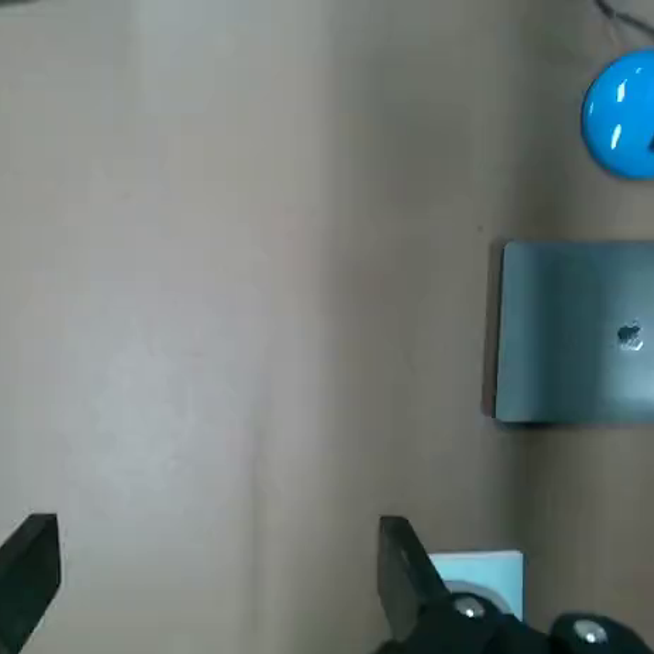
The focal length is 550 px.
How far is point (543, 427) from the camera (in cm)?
65.8
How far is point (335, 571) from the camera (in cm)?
67.4
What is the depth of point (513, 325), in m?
0.64
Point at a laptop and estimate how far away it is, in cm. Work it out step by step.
Pixel: (598, 346)
Opposite edges: (597, 243), (597, 423)
Size in pixels = 423 − 243 = 180 px
True size ≈ 21.1 cm
Distance from the camera = focal length × true size ÷ size in pixels = 550 × 21.1 ÷ 180 = 64.5 cm
